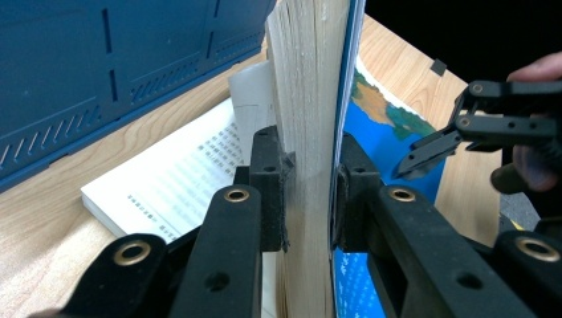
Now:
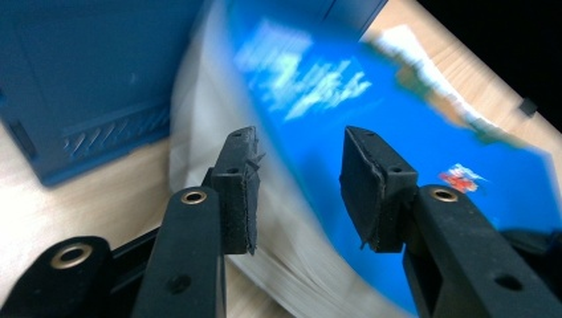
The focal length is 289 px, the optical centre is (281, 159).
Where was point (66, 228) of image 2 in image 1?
out of view
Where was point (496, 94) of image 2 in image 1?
[408, 62]
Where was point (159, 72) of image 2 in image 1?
[54, 83]
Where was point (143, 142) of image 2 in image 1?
[62, 151]
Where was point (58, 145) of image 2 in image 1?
out of view
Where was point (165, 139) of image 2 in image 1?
[81, 148]
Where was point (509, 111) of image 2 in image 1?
[422, 73]
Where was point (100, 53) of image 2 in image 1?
out of view
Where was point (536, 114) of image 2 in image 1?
[446, 72]
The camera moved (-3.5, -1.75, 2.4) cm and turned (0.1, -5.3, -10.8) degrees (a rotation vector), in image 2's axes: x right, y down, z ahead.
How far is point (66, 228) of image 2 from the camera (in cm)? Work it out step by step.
Match in image 1: out of view, so can't triangulate
Depth ≈ 12.7 cm
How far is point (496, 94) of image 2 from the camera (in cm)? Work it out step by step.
Match in image 1: (408, 62)
Lens distortion: small
Without the rotation = (408, 62) rotated by (-0.1, 5.3, 10.8) degrees = (458, 87)
Parallax in x = 458 − 496 = -38 px
Pixels from centre = 458 − 281 = 177 px
Depth = (focal length × move right − pixels from centre × move ahead) / parallax = (289 × (-3.5) − 177 × 2.4) / (-38) = (-1011.5 − 424.8) / (-38) = -1436.3 / (-38) = 37.8 cm
